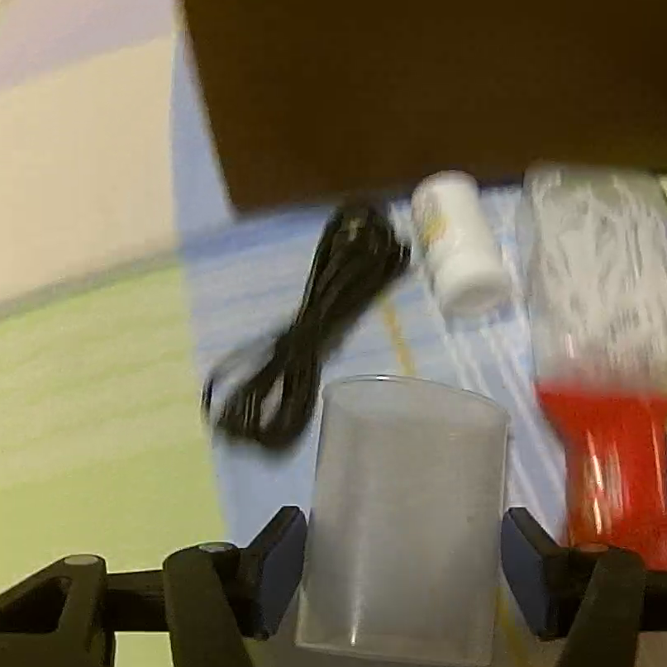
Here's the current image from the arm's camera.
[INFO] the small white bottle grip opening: 1.0 inches
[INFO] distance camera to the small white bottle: 7.9 inches
